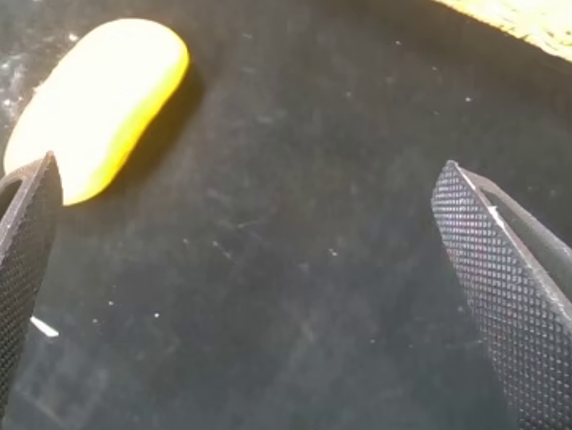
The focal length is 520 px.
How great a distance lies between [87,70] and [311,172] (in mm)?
132

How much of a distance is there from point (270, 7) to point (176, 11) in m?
0.055

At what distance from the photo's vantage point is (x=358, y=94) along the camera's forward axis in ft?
0.932

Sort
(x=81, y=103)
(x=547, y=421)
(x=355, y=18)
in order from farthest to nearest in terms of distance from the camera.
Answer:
(x=355, y=18)
(x=81, y=103)
(x=547, y=421)

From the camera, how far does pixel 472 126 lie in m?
0.279

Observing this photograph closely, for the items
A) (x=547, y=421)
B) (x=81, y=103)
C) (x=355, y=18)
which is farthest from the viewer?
(x=355, y=18)

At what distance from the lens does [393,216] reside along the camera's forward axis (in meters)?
0.282

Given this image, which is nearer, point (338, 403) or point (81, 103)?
point (81, 103)

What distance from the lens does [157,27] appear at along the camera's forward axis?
266 millimetres

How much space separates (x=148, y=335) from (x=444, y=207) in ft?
0.700

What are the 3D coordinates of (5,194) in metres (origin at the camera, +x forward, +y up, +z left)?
(0.102, 0.004, 0.060)

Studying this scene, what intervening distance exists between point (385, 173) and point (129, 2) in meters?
0.180

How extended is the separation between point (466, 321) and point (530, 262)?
0.191 metres

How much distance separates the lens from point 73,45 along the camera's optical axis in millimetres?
299

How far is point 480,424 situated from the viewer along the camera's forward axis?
0.278m

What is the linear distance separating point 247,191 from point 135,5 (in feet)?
0.430

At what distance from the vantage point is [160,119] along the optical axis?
29.4 centimetres

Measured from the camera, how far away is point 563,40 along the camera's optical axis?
0.259 m

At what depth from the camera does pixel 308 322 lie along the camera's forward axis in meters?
0.286

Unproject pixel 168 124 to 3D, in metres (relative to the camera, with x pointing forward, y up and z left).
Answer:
(0.293, 0.053, 0.069)

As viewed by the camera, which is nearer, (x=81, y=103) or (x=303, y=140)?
(x=81, y=103)

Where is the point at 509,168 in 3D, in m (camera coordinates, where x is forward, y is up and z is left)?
(0.277, 0.023, -0.111)
